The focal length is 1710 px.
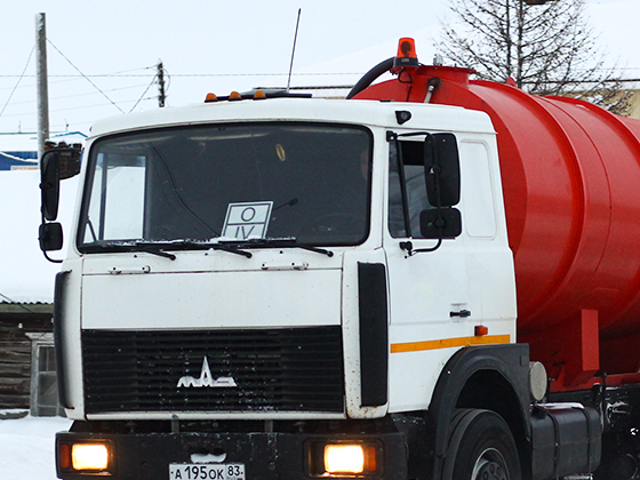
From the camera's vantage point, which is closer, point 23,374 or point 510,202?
point 510,202

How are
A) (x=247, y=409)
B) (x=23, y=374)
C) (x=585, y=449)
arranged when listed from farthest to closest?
(x=23, y=374) > (x=585, y=449) > (x=247, y=409)

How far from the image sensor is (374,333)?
8.72 metres

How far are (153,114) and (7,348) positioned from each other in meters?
22.4

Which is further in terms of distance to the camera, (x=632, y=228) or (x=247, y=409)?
(x=632, y=228)

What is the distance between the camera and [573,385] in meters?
11.1

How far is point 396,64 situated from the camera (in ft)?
35.4

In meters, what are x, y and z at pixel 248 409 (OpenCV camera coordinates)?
(-0.37, 0.89, 8.99)

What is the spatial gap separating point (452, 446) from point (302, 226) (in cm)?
147

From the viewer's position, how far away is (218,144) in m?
9.39

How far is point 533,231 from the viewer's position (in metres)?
10.2

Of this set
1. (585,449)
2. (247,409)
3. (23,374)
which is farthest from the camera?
(23,374)

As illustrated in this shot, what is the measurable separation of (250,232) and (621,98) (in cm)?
2528

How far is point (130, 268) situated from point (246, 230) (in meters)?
0.66

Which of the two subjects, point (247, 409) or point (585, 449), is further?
point (585, 449)

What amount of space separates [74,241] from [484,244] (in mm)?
2315

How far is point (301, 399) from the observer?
29.1 feet

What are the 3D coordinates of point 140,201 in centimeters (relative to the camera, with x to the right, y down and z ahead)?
(-99, -21, 946)

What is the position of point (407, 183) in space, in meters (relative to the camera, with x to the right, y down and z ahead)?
(0.47, -0.31, 9.22)

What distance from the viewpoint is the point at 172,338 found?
9129 millimetres

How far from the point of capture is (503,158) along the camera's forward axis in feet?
33.3

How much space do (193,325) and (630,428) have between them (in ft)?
14.1

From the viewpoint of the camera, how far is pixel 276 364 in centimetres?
891
